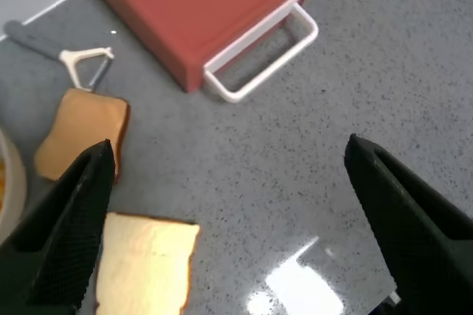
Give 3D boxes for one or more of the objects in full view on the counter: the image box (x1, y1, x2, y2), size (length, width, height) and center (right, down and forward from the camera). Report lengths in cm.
1. peeler: [4, 20, 114, 92]; [14.5, 5.8, 1.7]; [-23.1, -12.8, 37.9] cm

